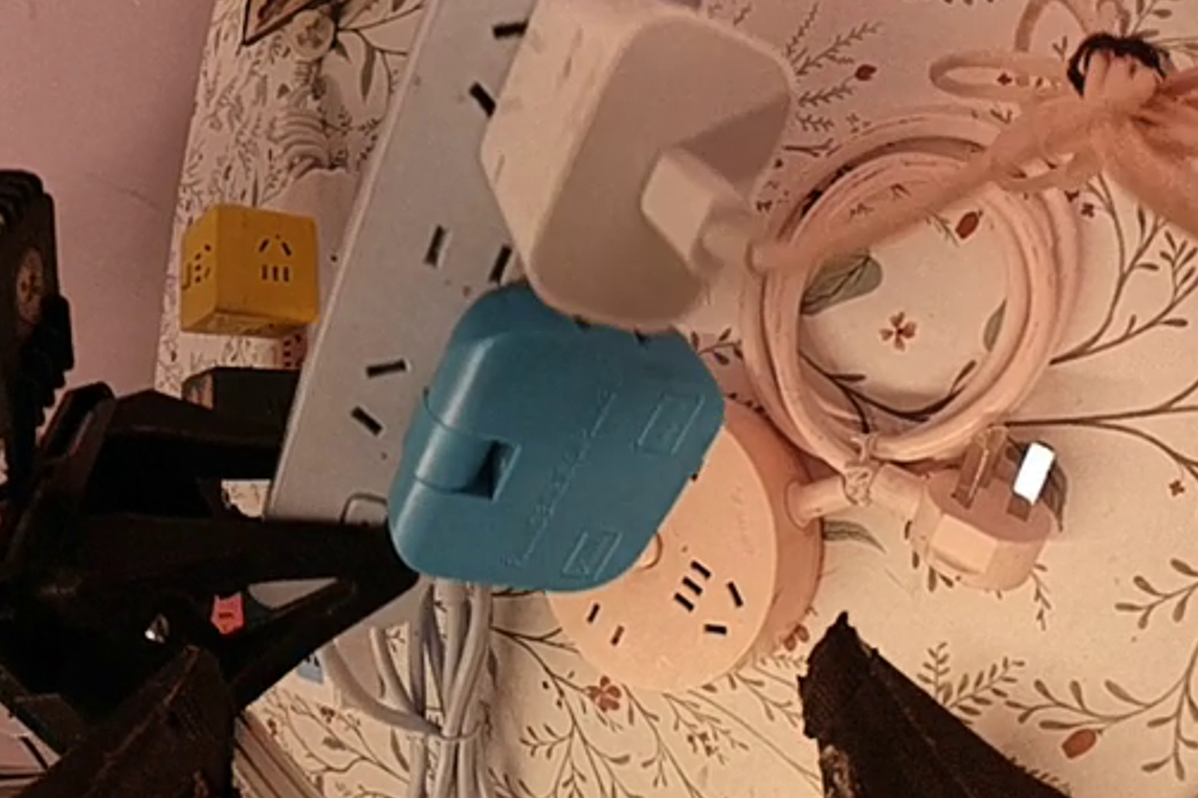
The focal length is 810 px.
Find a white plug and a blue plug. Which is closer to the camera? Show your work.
White plug: at (629, 82), depth ≈ 9.7 cm
Blue plug: at (560, 434), depth ≈ 15.1 cm
Compare the depths: 9.7 < 15.1
Closer: white plug
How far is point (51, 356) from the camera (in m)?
0.174
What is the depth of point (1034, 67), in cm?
19.5
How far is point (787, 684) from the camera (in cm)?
23.3
